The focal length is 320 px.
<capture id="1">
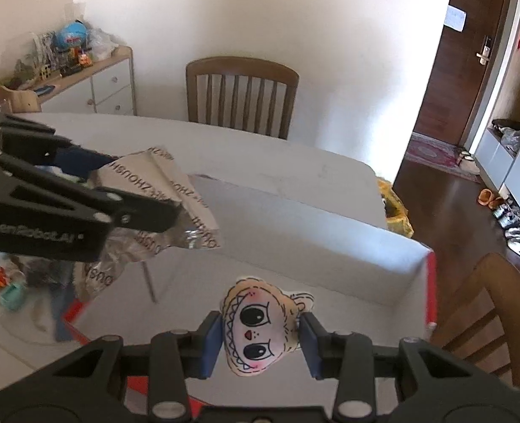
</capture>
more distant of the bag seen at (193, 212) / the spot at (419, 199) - The spot at (419, 199)
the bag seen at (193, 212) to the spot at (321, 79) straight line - 46.9 inches
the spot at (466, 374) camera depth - 2.4 inches
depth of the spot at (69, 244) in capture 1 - 4.0 inches
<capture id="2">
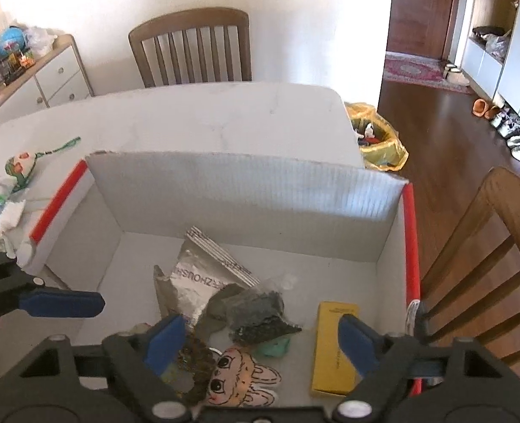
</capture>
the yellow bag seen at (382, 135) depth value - 47.9 inches
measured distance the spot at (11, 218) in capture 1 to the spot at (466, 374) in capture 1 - 5.6 inches
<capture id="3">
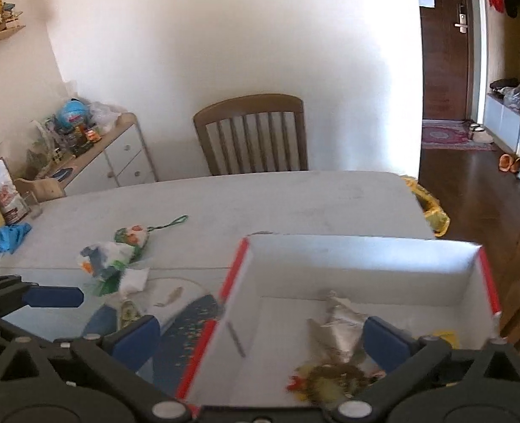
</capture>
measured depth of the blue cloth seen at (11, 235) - 27.3 inches
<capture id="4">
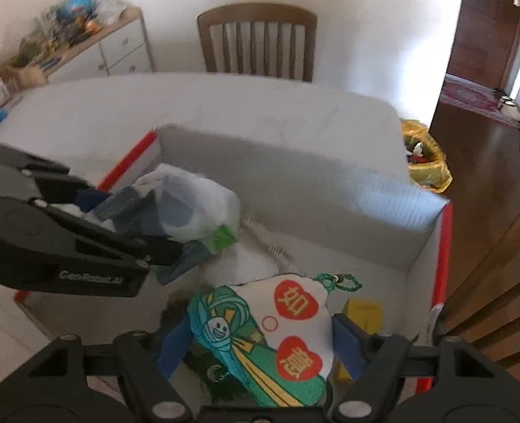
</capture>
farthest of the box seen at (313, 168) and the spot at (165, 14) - The spot at (165, 14)
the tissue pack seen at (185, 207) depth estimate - 7.4 inches
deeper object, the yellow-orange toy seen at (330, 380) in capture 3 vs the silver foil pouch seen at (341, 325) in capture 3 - The silver foil pouch
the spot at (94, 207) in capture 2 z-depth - 11.0 inches
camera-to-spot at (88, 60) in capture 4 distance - 37.2 inches
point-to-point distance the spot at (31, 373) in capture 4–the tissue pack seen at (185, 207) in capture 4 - 5.4 inches
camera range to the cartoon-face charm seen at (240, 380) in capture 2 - 7.7 inches
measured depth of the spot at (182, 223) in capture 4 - 7.4 inches
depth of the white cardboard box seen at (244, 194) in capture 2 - 10.1 inches
